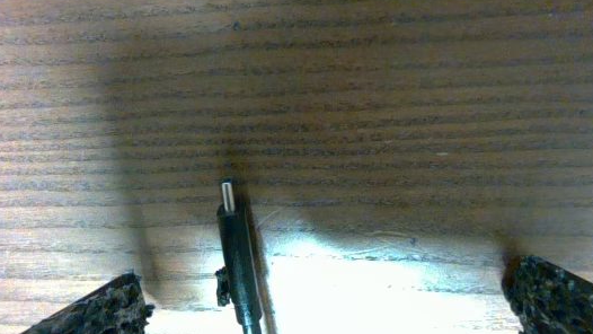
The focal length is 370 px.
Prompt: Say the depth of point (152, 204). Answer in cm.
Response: 10 centimeters

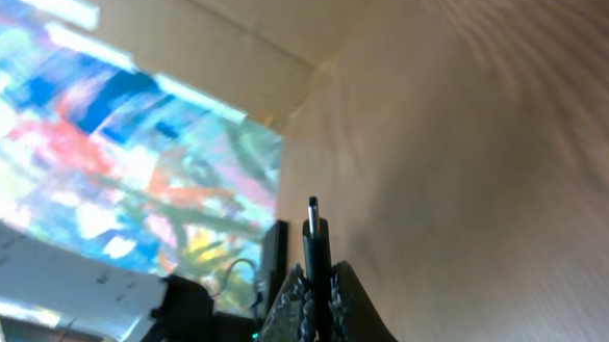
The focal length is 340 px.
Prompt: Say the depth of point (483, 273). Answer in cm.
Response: 23 centimeters

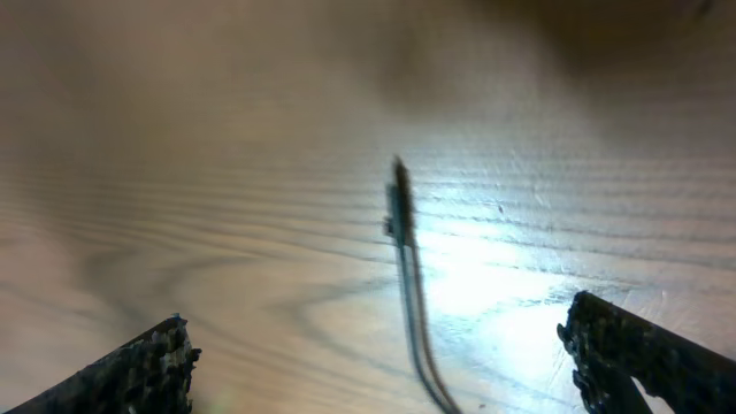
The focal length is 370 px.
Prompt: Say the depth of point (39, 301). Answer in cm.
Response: 35 centimeters

